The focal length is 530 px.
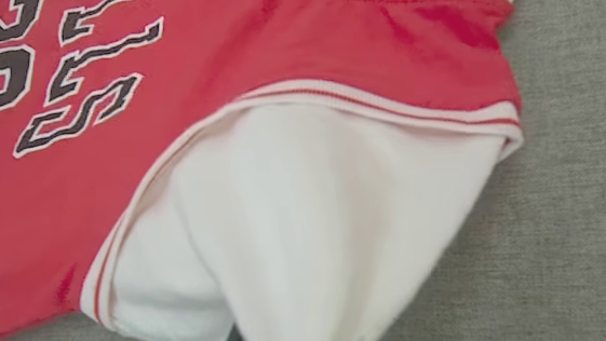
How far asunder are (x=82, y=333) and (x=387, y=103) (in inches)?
6.44

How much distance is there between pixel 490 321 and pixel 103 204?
0.142 metres

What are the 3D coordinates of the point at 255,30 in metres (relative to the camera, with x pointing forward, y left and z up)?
(0.212, 0.018, 0.054)

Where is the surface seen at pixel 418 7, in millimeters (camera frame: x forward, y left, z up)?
(183, -38, 54)

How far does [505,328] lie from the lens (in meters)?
0.151

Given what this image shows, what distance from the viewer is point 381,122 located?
0.142 metres

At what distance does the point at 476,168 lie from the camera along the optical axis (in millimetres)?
138

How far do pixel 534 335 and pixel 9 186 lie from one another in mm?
210

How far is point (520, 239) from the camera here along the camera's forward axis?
15.9cm

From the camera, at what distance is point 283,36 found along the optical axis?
0.662 ft

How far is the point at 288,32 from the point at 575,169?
0.108 metres

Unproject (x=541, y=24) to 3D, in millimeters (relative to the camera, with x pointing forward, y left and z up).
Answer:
(184, -80, 49)

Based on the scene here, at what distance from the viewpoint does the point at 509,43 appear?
0.603 ft

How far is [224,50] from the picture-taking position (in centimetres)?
21.0

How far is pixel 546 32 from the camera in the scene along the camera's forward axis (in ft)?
0.598

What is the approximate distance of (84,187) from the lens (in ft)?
0.683

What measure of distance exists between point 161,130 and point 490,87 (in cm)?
11.8

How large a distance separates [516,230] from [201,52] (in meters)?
0.135
